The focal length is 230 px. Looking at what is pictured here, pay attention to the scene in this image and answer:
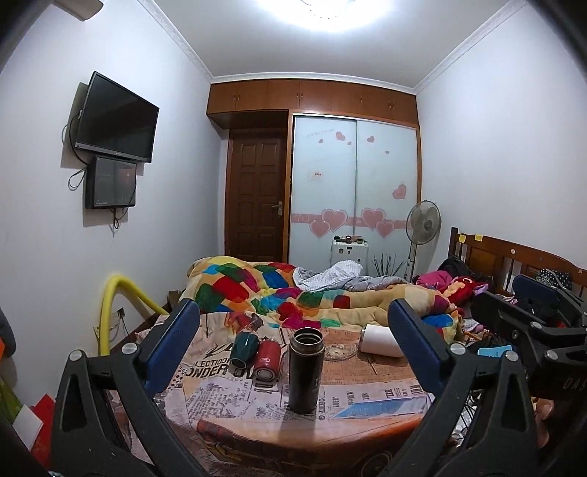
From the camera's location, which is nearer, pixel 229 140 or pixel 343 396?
pixel 343 396

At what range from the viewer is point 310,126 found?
2292 millimetres

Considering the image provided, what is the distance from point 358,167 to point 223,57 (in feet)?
6.286

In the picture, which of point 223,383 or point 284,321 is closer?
point 223,383

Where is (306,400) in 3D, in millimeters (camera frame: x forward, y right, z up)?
(356, 25, -321)

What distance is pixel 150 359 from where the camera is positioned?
0.223 feet

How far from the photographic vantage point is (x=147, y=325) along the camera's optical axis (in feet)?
4.544

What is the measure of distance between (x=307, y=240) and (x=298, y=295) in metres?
1.375

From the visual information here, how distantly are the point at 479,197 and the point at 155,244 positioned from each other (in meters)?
2.582

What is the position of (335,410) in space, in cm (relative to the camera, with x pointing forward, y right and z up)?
(37.0, 8.8, -37.1)

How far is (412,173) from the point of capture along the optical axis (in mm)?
2291

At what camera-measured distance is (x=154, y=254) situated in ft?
5.114

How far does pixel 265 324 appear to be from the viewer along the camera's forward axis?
0.794 meters

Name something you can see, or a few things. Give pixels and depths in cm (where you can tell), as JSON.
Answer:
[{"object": "upright flask", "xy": [306, 370], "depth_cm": 33.8}, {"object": "clear glass ashtray", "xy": [339, 350]}]

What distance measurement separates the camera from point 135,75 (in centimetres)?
94.7

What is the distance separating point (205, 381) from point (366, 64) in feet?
9.010

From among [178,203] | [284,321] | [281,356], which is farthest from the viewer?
[178,203]

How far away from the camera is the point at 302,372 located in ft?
1.116
